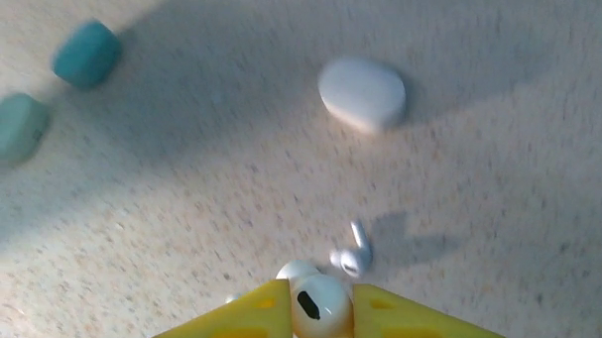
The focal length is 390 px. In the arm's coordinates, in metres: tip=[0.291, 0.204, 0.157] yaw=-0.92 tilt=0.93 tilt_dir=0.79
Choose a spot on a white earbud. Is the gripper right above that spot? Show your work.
White earbud: pixel (319, 311)
Spot straight below the gripper: (324, 304)
Gap right in the image: about 0.000 m
Gap up in the image: about -0.003 m
Image right, in the arm's axes = (cos(yaw), sin(yaw)) = (cos(-0.92), sin(-0.92)) = (0.606, -0.796)
Image up, in the arm's axes = (-sin(yaw), cos(yaw)) = (0.796, 0.606)
Move = gap right * image right + gap up * image up = 0.000 * (0.606, -0.796) + (-0.003) * (0.796, 0.606) = (-0.002, -0.002) m
Target = tip + move = (0.291, 0.204) + (-0.002, -0.002) = (0.289, 0.202) m
Distance to move = sqrt((-0.002)^2 + (-0.002)^2) = 0.003 m
Lined up (within 0.02 m)? 0.003 < 0.02, so yes
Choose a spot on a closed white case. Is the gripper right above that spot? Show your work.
Closed white case: pixel (362, 94)
Spot straight below the gripper: (324, 304)
Gap right in the image: about 0.005 m
Gap up in the image: about 0.136 m
Image right, in the arm's axes = (cos(yaw), sin(yaw)) = (cos(-0.92), sin(-0.92)) = (0.606, -0.796)
Image up, in the arm's axes = (-sin(yaw), cos(yaw)) = (0.796, 0.606)
Move = gap right * image right + gap up * image up = 0.005 * (0.606, -0.796) + 0.136 * (0.796, 0.606) = (0.111, 0.078) m
Target = tip + move = (0.291, 0.204) + (0.111, 0.078) = (0.402, 0.282) m
Distance to move = sqrt(0.111^2 + 0.078^2) = 0.136 m
Lined up (within 0.02 m)? 0.136 >= 0.02, so no
